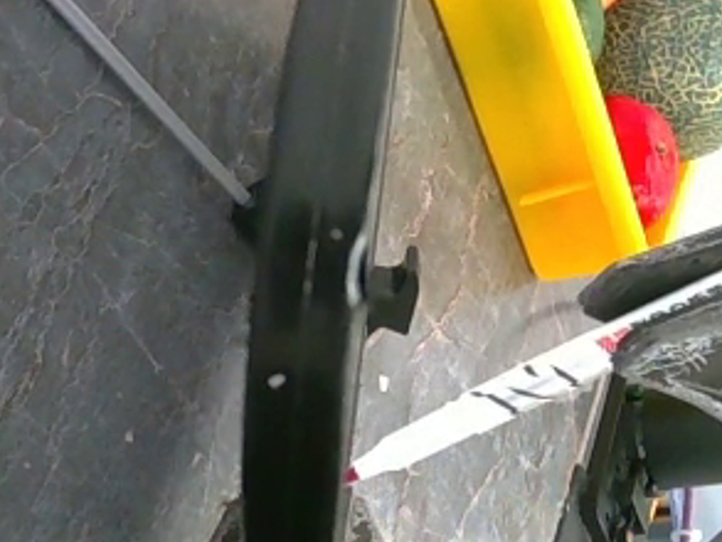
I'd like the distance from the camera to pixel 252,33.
33.9 centimetres.
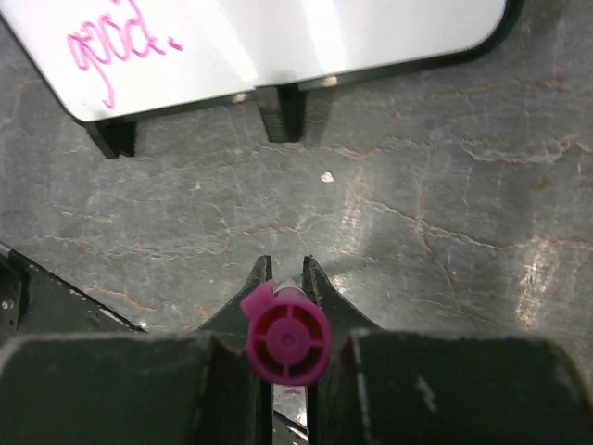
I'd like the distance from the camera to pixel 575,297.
15.2 centimetres.
